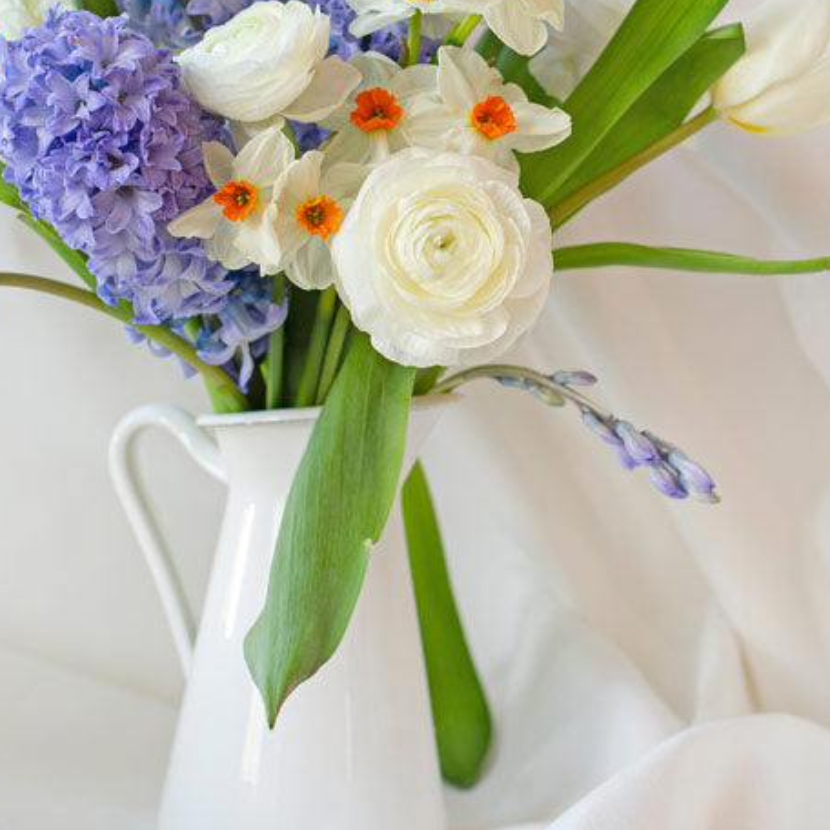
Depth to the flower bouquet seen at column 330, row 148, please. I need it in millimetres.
About 744 mm from the camera.
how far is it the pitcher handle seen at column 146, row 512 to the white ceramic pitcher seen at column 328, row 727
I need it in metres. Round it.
Approximately 0.12 m.
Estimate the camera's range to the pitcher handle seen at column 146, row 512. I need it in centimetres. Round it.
Approximately 84 cm.
